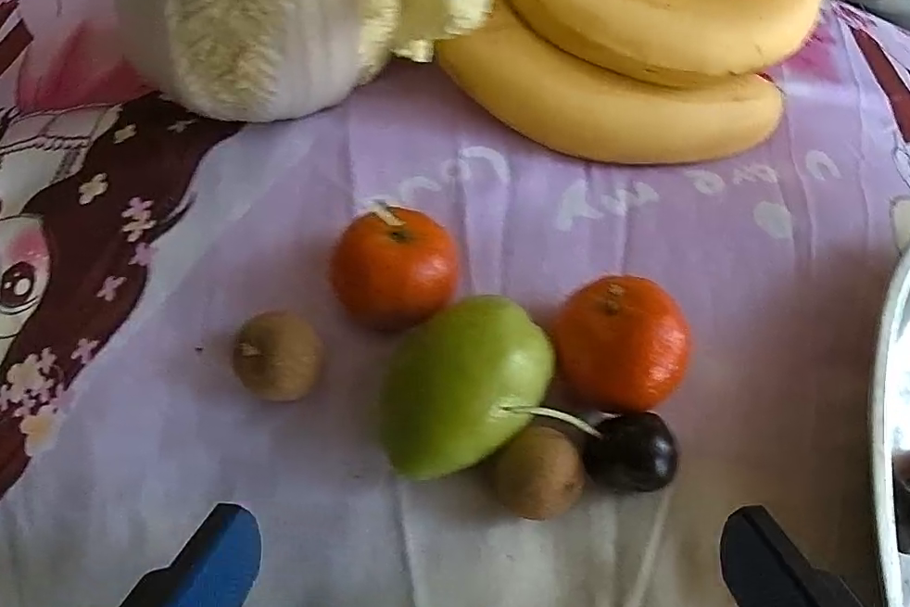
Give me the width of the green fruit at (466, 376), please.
5.1 cm
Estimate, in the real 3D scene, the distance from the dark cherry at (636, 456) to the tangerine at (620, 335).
3.3 cm
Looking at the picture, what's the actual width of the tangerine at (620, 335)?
3.9 cm
